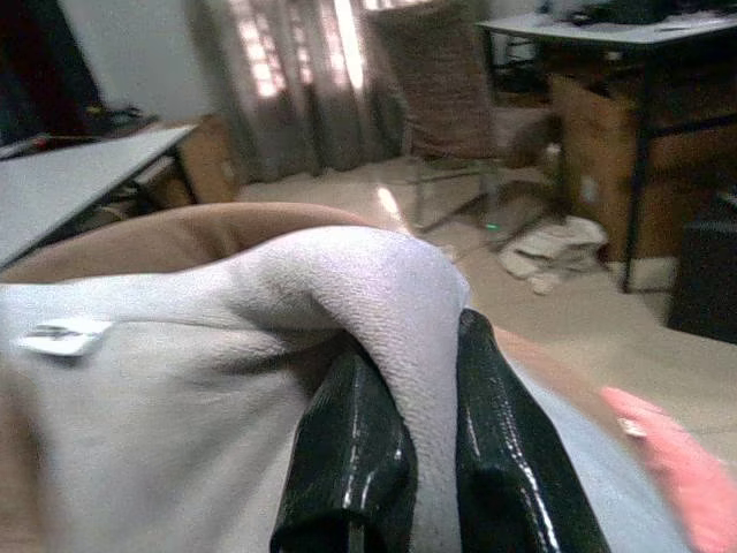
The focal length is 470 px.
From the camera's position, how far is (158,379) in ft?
0.32

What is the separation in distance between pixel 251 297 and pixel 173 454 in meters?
0.04

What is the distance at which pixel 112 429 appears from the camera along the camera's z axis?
9.8cm

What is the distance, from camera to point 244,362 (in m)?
0.10

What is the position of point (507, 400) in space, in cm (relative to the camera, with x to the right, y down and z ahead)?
(1.9, 1.7, 6.6)

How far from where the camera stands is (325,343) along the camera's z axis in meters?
0.09

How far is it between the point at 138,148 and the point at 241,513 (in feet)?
3.69

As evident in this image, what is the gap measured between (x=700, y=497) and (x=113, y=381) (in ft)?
2.22

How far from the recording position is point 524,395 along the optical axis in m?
0.07

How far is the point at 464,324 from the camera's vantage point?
77 mm

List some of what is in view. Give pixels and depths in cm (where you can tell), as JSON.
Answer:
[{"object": "soft grey fabric pillow", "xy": [174, 416], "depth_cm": 9.6}, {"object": "grey curtains", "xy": [289, 81]}]

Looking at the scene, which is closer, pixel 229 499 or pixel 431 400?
pixel 431 400

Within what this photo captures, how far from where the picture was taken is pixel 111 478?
96 millimetres

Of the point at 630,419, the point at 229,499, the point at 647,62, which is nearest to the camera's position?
the point at 229,499

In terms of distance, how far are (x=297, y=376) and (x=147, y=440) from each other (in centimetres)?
3.3

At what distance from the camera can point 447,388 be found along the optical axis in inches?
2.64

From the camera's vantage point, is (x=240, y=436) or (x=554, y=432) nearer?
(x=554, y=432)

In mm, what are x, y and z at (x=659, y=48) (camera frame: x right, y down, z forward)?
(598, -478, 976)
